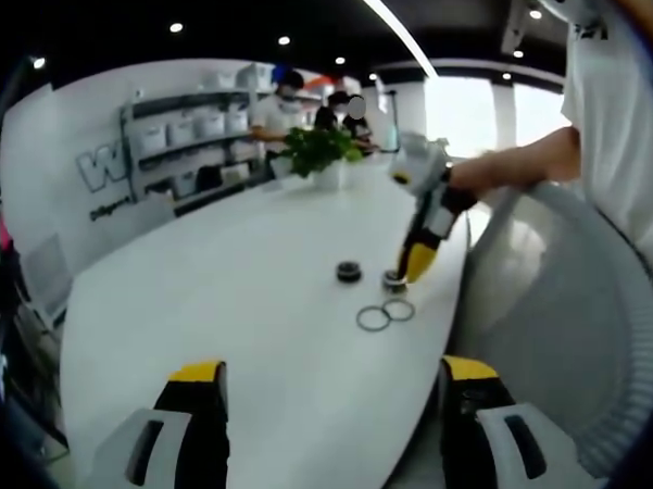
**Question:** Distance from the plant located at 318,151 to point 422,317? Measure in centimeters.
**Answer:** 81.3cm

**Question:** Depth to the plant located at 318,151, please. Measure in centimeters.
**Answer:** 90.7cm

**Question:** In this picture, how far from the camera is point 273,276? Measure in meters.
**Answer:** 0.403m

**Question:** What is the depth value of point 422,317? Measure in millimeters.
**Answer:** 270mm

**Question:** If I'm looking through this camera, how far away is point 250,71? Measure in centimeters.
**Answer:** 210.5cm

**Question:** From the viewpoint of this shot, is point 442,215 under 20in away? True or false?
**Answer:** true

